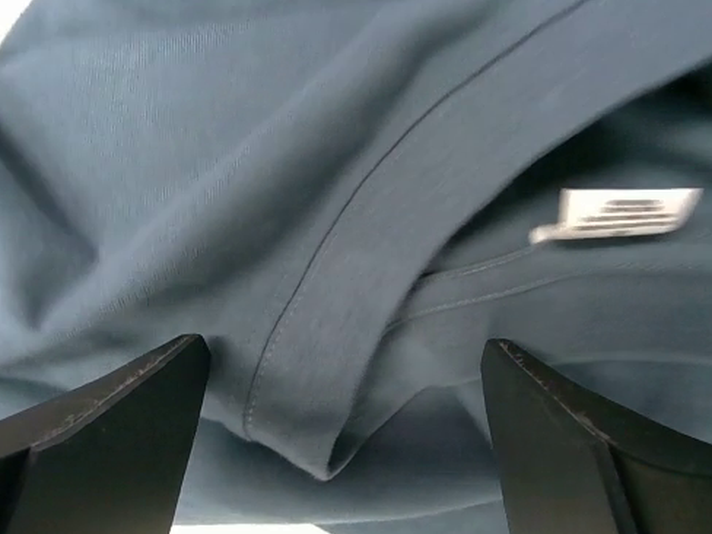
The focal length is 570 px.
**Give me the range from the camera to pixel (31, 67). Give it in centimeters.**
Looks like 15.5 cm.

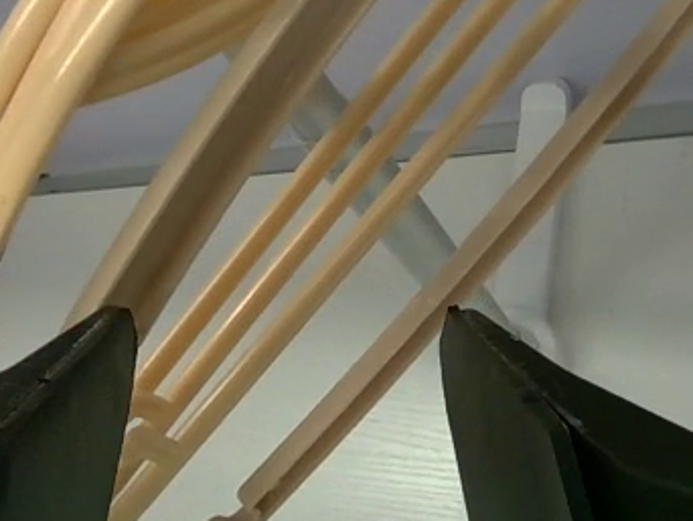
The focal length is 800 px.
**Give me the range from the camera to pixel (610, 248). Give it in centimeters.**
Looks like 49.2 cm.

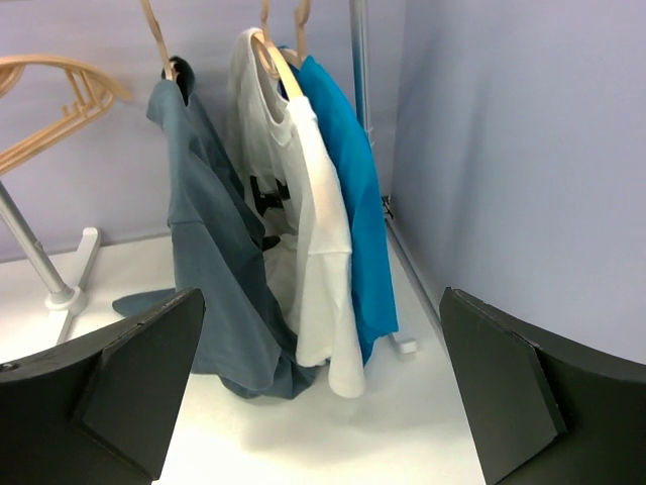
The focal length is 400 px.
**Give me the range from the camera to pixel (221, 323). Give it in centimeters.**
Looks like 36.7 cm.

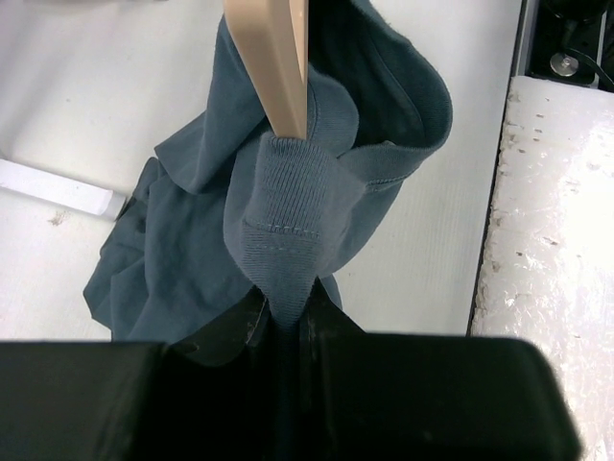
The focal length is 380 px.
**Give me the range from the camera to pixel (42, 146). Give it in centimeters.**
Looks like 42.0 cm.

